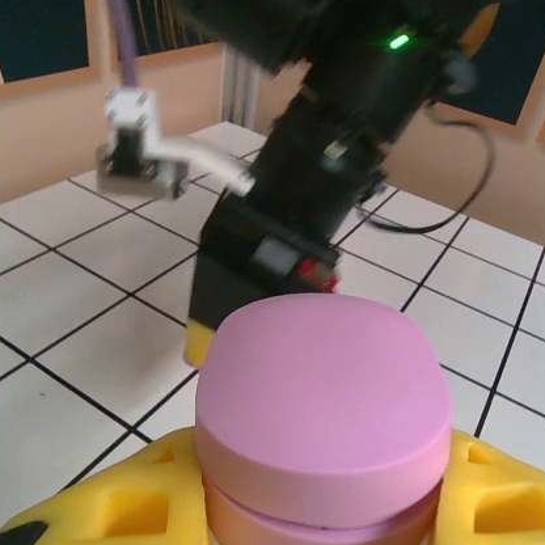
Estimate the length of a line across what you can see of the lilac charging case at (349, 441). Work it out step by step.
Actual size ~ 3.5 cm
Edges: (195, 441), (450, 441)
Size in the image = 450 - 195 = 255 px
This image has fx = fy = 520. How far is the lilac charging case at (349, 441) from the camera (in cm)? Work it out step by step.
Distance from the camera = focal length * actual size / size in the image = 520 * 3.5 / 255 = 7.1 cm
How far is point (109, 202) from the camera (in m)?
0.562
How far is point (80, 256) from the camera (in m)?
0.481
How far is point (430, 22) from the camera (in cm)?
21.2
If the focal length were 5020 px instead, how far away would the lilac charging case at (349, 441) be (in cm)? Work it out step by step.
Distance from the camera = focal length * actual size / size in the image = 5020 * 3.5 / 255 = 68.9 cm
